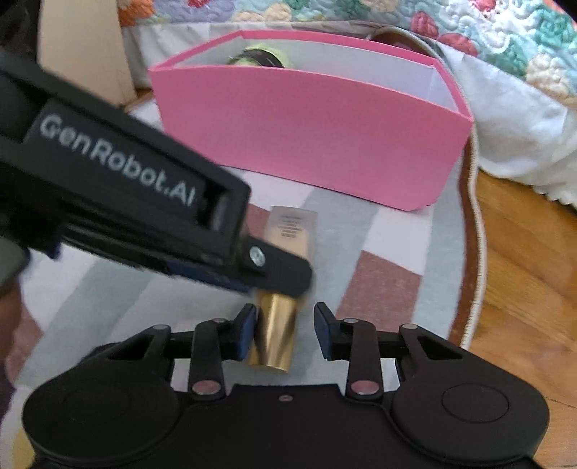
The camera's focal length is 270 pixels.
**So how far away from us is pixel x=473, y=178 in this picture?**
26.6 cm.

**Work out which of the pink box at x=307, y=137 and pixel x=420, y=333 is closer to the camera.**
Pixel x=420, y=333.

